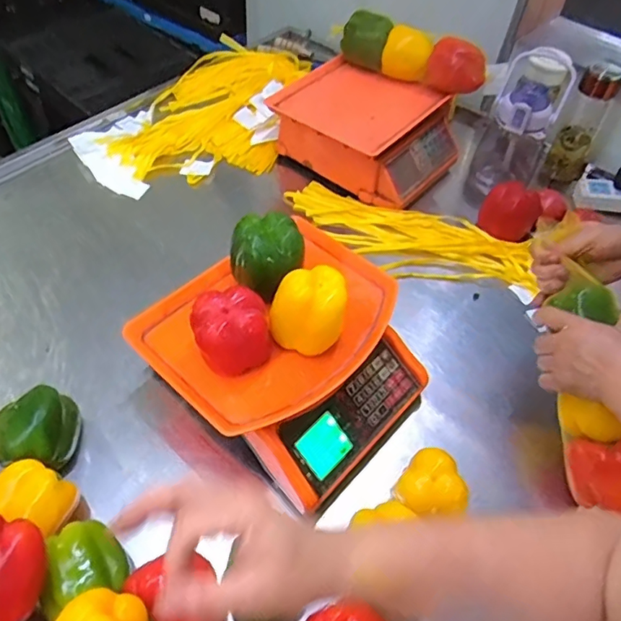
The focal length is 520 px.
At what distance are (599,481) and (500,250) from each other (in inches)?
16.33

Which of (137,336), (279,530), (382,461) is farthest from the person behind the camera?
(382,461)

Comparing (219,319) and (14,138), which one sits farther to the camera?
(14,138)

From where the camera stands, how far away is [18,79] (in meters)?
1.553

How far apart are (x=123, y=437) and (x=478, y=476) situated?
441 millimetres

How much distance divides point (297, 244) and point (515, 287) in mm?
420

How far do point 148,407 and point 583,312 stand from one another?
0.528m

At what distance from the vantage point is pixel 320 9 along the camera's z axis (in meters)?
1.328

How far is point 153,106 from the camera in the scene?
1.067 m

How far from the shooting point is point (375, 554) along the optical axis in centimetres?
33.1

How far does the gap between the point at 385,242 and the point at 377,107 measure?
242mm

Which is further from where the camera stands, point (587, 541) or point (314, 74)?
point (314, 74)

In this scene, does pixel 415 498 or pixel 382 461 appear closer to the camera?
pixel 415 498

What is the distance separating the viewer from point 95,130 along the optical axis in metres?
1.016

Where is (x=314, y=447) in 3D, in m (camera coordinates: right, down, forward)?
(0.004, 0.154, 0.589)

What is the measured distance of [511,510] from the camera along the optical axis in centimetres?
65.0

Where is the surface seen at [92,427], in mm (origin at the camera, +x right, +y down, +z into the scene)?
(-267, 143, 642)

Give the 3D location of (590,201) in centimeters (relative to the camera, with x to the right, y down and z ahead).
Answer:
(51.9, -20.3, 97.2)

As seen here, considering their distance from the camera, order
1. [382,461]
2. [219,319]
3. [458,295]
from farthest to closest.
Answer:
[458,295] > [382,461] > [219,319]

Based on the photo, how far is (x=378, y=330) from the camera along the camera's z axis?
0.620 metres

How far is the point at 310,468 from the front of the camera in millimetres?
579

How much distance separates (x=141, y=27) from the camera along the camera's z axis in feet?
5.486

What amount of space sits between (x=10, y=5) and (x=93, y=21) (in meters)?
0.237
